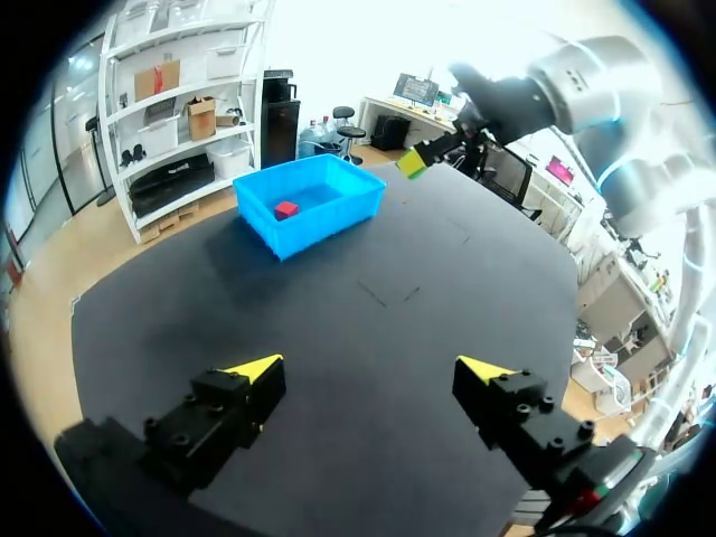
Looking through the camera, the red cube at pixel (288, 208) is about 36.2 cm away.
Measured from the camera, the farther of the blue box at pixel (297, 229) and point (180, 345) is the blue box at pixel (297, 229).
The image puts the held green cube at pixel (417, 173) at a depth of 22.0 cm.
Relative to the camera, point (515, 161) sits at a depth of 121.3 cm.
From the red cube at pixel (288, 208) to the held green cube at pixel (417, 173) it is 23.1 cm.
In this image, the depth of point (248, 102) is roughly 133.0 cm.
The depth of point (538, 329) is 34.1 cm.
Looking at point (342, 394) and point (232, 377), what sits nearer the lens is point (232, 377).
